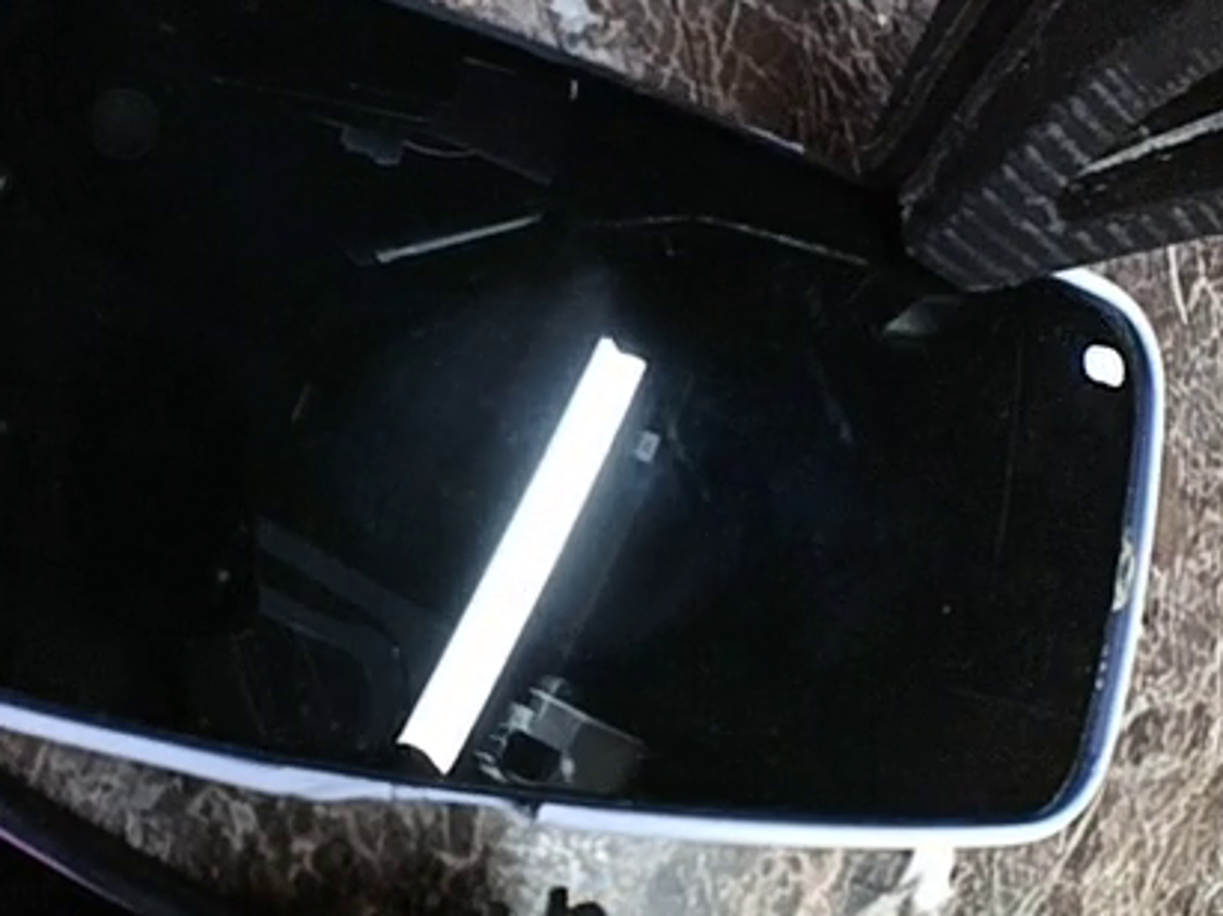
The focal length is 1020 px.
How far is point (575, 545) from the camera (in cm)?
10.4
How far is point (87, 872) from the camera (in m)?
0.085
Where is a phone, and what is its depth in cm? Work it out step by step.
Position in the image: (382, 408)
Opposite edges: (427, 795), (612, 78)
Span in the image = √((612 − 427)² + (795 − 78)²) = 740 px
Physical span ≈ 7.8 cm
Depth = focal length × physical span / span in the image = 1020 × 7.8 / 740 = 10.8 cm
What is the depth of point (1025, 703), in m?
0.113
